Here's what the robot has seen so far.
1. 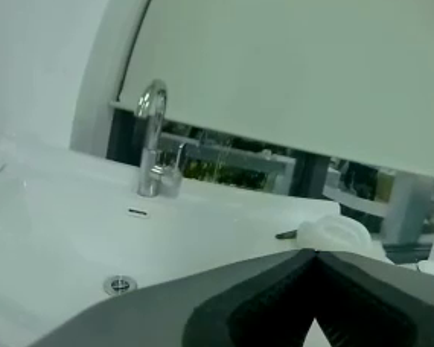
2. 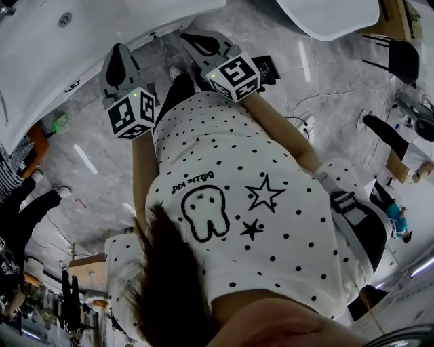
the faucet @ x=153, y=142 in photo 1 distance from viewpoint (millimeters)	556
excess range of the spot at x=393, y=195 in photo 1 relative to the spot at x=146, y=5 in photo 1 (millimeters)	514
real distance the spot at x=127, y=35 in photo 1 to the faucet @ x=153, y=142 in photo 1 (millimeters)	435
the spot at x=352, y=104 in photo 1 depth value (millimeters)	725
